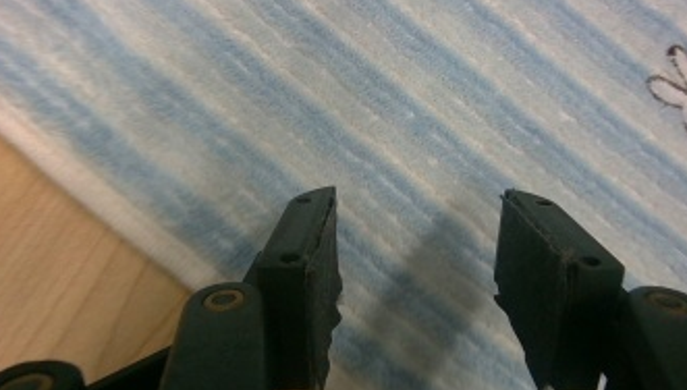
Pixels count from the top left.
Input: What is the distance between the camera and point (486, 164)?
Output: 5.5 inches
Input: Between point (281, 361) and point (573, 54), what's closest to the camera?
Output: point (281, 361)
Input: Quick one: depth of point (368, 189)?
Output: 5.3 inches
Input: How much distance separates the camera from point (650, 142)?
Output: 5.7 inches
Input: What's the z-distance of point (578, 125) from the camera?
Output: 5.6 inches
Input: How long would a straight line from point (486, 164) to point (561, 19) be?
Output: 2.3 inches
